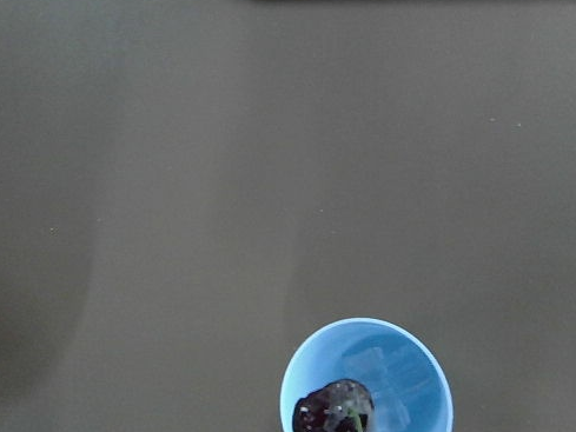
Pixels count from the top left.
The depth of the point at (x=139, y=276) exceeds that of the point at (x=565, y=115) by 79 mm.
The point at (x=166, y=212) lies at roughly 389 mm from the camera.
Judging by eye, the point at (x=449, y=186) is 325 mm from the camera.
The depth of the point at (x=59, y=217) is 420 mm.
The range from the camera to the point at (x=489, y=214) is 314 mm.
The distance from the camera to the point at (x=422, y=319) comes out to 318 mm.
